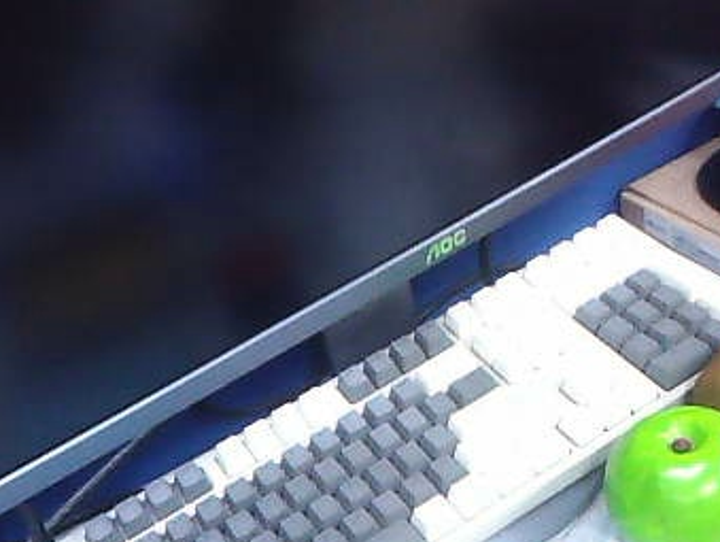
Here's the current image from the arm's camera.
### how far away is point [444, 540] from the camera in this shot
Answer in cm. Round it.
Roughly 50 cm from the viewpoint.

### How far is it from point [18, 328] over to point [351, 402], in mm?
Roughly 255 mm.

